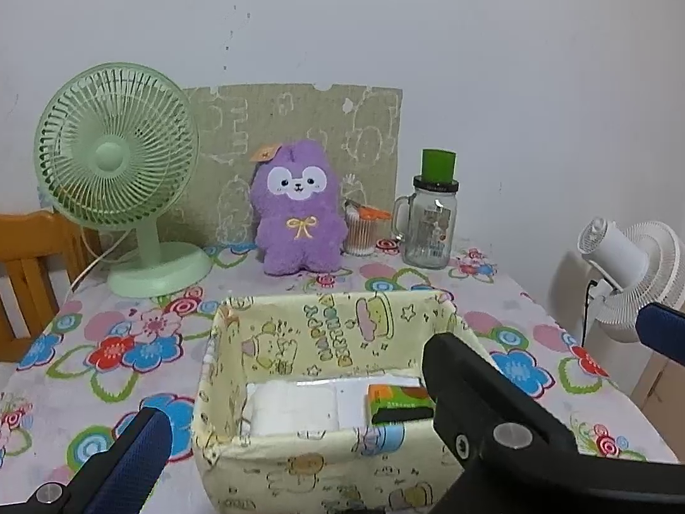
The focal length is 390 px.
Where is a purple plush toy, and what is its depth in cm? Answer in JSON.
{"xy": [296, 190], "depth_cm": 56.7}
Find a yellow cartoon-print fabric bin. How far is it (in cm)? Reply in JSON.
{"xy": [300, 476], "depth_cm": 20.7}
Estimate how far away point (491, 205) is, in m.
0.731
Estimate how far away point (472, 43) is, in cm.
56.6
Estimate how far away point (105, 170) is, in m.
0.379
